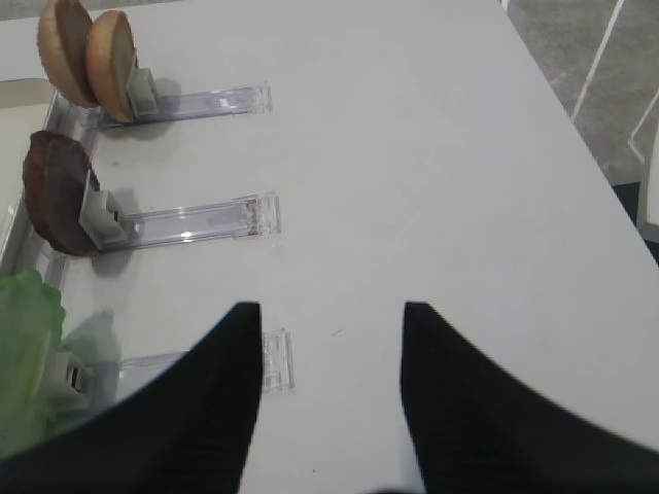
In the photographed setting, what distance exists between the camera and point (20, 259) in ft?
1.256

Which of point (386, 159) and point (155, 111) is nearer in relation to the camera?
point (386, 159)

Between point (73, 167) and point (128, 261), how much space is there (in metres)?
0.079

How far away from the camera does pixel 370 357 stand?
334 millimetres

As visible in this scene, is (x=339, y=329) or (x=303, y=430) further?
(x=339, y=329)

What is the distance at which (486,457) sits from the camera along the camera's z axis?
0.206 ft

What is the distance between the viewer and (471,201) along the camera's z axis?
1.354ft

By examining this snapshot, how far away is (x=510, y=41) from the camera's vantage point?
1.780 feet

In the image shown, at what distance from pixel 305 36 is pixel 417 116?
0.179 metres

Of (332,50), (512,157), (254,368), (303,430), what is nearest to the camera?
(254,368)

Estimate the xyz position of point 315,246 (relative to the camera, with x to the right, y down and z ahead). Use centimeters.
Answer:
(-1.3, 1.2, 39.0)

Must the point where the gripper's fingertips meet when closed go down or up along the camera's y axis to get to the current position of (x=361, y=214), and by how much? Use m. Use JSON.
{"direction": "up", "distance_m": 0.038}

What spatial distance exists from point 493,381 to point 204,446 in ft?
0.151

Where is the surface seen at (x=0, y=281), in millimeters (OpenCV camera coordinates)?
(-186, 28, 284)

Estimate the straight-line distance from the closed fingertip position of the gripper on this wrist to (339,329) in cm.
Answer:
22.9

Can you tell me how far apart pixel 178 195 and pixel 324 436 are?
0.234m

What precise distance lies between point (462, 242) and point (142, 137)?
30.6 cm

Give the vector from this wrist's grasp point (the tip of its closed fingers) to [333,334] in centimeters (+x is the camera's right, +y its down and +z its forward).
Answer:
(0.1, 4.6, 22.3)

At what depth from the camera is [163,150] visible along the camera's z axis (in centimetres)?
46.0

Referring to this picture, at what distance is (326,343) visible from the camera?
1.121 ft

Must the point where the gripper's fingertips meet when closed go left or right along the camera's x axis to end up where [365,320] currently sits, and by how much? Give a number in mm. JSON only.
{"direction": "right", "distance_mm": 23}

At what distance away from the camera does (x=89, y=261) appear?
0.389 m

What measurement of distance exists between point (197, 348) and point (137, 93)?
0.422 meters

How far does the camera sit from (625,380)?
1.050 feet

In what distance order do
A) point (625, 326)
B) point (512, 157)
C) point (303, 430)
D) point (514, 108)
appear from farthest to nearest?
1. point (514, 108)
2. point (512, 157)
3. point (625, 326)
4. point (303, 430)

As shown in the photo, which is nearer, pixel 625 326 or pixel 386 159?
pixel 625 326

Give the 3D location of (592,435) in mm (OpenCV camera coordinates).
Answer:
(33, 26, 65)
